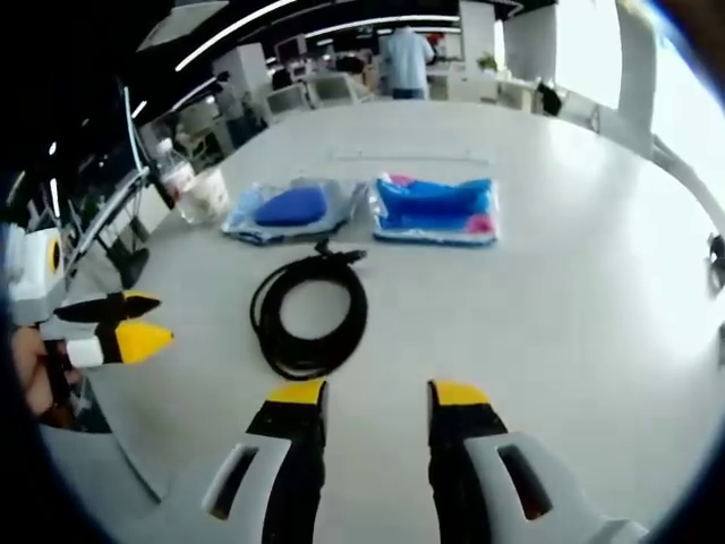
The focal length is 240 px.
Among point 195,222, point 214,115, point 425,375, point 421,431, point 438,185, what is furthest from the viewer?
point 214,115

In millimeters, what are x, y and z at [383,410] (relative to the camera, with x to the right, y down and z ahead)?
(7, 93, 147)

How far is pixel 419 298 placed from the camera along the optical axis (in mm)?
200

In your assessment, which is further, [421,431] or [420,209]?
[420,209]

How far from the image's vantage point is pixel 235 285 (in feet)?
0.789

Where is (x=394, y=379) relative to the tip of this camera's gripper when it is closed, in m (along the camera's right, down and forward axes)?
(0.004, 0.019, 0.033)

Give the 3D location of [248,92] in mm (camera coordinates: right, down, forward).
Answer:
(-1813, -2670, 2359)

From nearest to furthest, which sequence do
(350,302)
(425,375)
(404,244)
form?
1. (425,375)
2. (350,302)
3. (404,244)

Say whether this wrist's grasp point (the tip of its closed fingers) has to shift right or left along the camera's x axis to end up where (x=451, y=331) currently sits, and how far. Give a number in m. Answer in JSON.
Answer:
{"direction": "right", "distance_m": 0.050}

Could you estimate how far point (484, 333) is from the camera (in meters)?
0.171

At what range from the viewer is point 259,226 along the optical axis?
29.7 cm

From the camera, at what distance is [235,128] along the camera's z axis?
2593mm

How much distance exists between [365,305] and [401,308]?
0.030 m

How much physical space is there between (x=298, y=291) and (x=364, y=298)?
6.9cm

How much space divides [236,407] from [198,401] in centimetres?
4.9

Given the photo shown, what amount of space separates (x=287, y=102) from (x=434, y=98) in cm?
177.6

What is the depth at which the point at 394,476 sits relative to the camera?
115 mm

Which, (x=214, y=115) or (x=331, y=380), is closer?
(x=331, y=380)

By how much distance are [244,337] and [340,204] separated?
18.9 centimetres

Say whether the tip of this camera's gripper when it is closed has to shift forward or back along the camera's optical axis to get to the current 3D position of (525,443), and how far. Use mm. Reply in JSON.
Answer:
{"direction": "back", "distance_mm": 77}

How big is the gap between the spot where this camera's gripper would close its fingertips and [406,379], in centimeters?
3.9

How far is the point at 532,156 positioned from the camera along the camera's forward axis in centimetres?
35.4

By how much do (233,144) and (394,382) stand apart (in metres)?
3.969

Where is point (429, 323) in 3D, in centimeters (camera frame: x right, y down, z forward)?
(4.5, 3.8, 18.4)

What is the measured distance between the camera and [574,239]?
0.214 metres

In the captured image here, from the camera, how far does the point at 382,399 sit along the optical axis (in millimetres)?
152

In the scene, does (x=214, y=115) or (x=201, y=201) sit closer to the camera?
(x=201, y=201)
